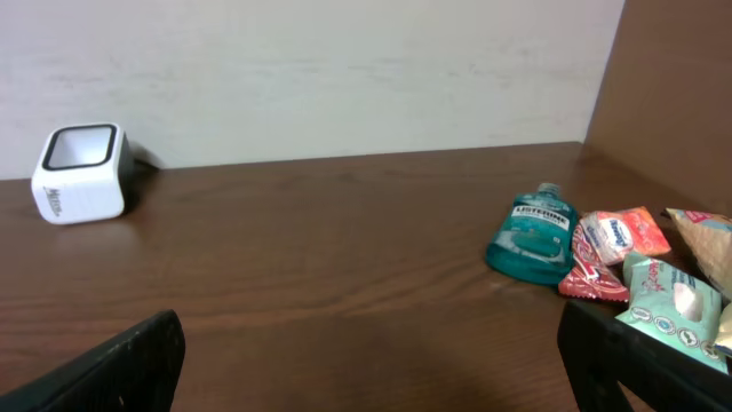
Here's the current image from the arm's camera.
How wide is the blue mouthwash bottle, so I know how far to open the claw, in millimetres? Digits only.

69

